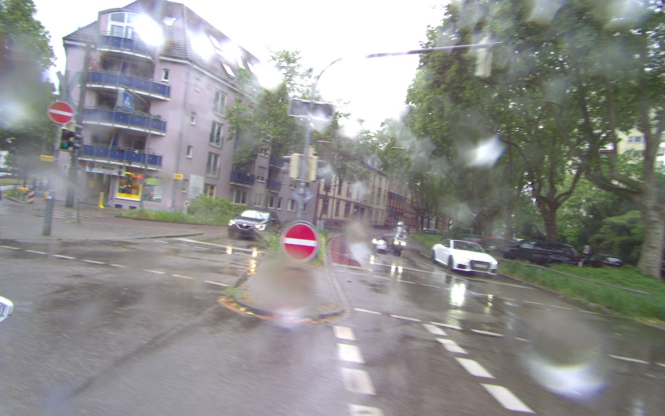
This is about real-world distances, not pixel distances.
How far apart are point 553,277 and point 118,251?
14.4 metres

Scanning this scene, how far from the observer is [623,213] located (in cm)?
4610

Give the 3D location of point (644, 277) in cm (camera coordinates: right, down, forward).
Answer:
(1213, 225, 1337)

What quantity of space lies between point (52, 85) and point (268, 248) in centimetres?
849

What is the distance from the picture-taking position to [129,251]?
8.85 meters

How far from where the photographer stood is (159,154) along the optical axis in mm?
27552

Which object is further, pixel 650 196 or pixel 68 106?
pixel 650 196

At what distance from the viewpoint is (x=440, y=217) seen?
79.9 meters

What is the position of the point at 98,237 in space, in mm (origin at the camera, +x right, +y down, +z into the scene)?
(-7166, 606, 10391)

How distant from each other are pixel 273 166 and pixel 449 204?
51.3 m

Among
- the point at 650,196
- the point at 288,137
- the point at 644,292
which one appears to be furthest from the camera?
the point at 288,137

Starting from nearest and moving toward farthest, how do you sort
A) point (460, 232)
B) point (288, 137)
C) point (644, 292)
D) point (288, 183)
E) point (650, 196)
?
point (644, 292)
point (650, 196)
point (288, 137)
point (460, 232)
point (288, 183)

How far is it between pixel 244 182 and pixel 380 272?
30.6 metres

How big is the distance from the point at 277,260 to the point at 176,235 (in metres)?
9.12

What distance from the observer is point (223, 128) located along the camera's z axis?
31860mm

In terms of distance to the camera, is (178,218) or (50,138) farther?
(178,218)

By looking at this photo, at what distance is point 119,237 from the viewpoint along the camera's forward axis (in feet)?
36.5

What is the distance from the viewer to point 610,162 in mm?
13497

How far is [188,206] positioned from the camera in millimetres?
24481

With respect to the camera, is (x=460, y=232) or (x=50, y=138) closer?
(x=50, y=138)

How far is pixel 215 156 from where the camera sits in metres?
33.9

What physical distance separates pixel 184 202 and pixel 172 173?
2598mm

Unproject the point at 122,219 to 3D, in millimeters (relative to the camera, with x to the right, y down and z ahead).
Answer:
(-11769, 102, 18987)
